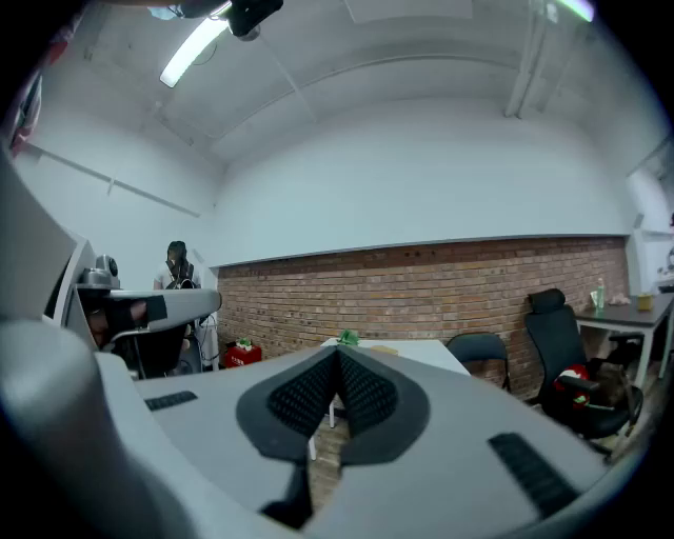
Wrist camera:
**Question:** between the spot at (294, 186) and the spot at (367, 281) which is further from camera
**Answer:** The spot at (294, 186)

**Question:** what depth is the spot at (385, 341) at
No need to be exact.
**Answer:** 1.0 meters

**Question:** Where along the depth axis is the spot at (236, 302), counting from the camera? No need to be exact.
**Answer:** 1.7 meters

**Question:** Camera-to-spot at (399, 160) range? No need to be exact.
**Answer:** 1.1 meters

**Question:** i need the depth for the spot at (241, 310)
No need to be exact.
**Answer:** 1.6 meters

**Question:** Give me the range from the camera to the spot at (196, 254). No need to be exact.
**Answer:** 1.7 meters

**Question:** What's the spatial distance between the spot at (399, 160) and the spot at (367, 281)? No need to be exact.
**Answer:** 1.0 meters

